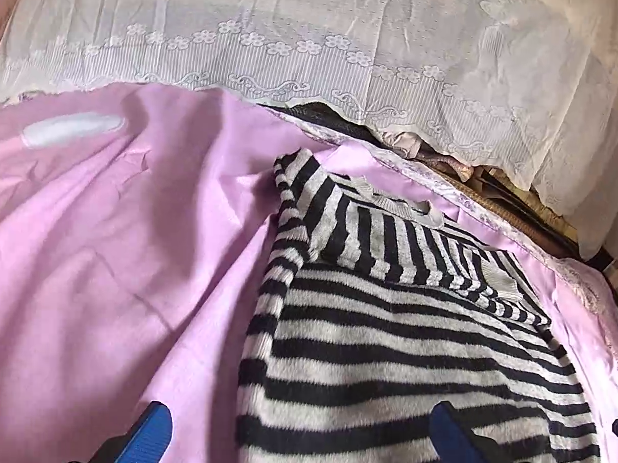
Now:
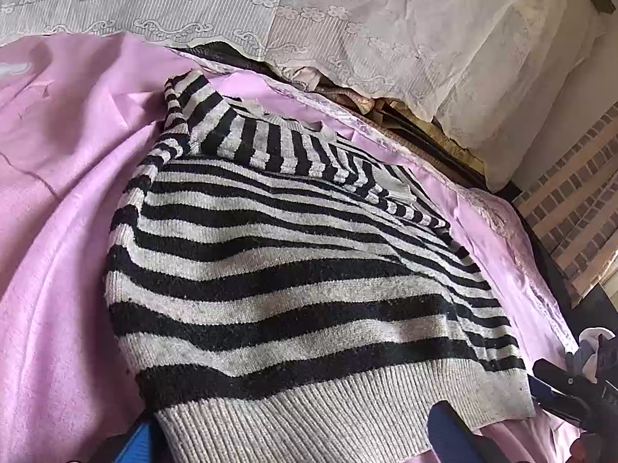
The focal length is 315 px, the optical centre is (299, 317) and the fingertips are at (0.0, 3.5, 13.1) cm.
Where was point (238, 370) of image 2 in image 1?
out of view
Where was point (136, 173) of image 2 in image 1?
[261, 308]
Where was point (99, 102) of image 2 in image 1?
[208, 195]
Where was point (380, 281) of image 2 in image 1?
[491, 428]
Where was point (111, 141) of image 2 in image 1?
[226, 250]
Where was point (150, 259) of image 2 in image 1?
[279, 413]
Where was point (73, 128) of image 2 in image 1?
[183, 231]
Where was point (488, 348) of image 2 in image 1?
[572, 461]
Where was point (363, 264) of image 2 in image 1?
[479, 411]
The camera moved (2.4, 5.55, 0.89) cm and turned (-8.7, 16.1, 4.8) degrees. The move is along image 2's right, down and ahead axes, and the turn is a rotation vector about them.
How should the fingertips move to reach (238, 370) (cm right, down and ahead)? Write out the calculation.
Same point in image 1: out of view, so can't triangulate
Depth ≈ 13.6 cm
Right of the camera = (x - centre x) * depth / focal length = (238 - 299) * 13.6 / 315 = -2.6 cm
Down from the camera = (y - centre y) * depth / focal length = (370 - 317) * 13.6 / 315 = 2.3 cm
From the fingertips = (right, down, depth) - fingertips = (-2.6, 2.3, 13.6) - (0.0, 3.5, 13.1) = (-2.6, -1.2, 0.5) cm
Between the fingers? maybe
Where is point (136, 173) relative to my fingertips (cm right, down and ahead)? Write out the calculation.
Same point in image 1: (261, 308)
Lens distortion: too large to triangulate
Depth ≈ 15.0 cm
Right of the camera ≈ -9.4 cm
Down from the camera ≈ -8.3 cm
From the fingertips = (right, down, depth) - fingertips = (-9.4, -8.3, 15.0) - (0.0, 3.5, 13.1) = (-9.4, -11.8, 1.9) cm
Between the fingers? no
